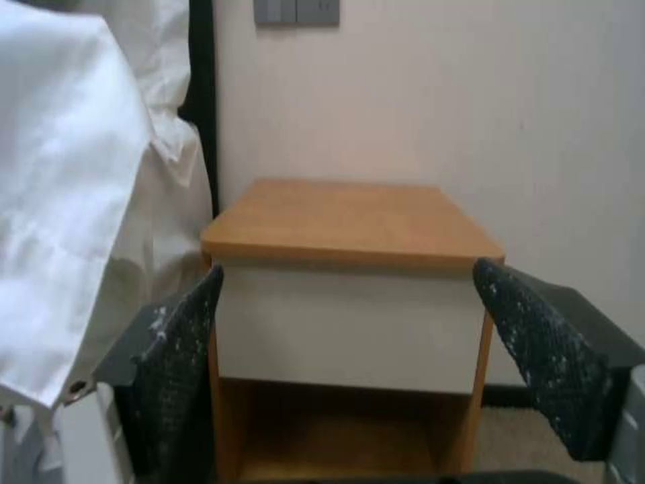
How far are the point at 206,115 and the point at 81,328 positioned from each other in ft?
1.980

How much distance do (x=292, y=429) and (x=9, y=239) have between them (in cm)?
62.5

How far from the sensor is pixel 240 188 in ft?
2.453

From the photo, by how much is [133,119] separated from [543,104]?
2.565ft

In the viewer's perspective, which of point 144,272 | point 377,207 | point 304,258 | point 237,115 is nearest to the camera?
point 144,272

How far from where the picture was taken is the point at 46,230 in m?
0.140

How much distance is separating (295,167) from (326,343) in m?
0.358

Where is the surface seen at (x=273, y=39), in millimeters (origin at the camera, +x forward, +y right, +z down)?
(664, -99, -320)

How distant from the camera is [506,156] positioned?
2.322 ft

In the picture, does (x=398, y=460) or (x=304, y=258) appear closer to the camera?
(x=304, y=258)

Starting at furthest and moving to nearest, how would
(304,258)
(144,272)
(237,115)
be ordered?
(237,115) → (304,258) → (144,272)

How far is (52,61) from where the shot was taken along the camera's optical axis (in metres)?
0.147

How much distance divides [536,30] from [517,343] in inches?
28.76

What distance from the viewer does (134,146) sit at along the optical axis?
148mm

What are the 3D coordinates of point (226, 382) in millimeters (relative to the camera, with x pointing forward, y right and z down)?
(525, -155, 163)

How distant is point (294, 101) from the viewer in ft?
2.282

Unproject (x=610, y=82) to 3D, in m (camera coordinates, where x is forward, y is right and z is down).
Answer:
(0.655, 0.586, -0.253)

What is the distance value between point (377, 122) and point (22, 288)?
0.653 metres

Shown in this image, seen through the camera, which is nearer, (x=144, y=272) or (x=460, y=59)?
(x=144, y=272)

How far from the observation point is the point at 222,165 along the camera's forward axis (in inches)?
29.04

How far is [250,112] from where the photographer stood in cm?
70.4

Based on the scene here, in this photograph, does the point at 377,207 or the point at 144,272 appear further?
the point at 377,207

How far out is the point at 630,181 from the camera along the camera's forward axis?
2.313 feet
